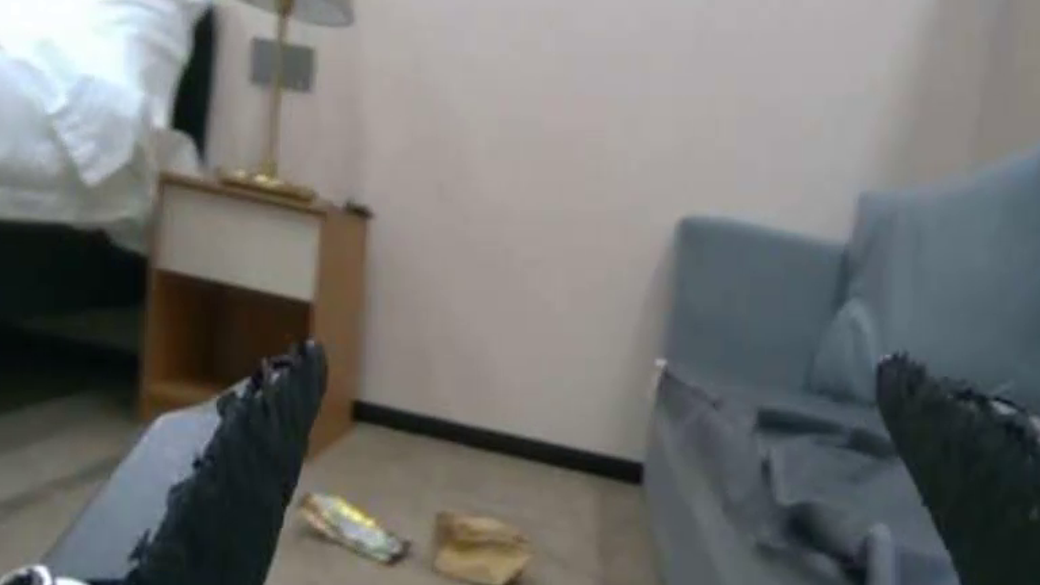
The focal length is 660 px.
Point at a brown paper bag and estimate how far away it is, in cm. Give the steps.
Location: (481, 550)
Edges: (434, 538), (527, 562)
Size in the image = √((527 - 434)² + (562 - 538)²) = 96 px
True size ≈ 16.7 cm
Distance from the camera = focal length × true size / size in the image = 660 × 16.7 / 96 = 114.8 cm
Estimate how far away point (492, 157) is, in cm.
184.0
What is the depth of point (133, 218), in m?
1.398
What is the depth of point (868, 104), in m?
1.775
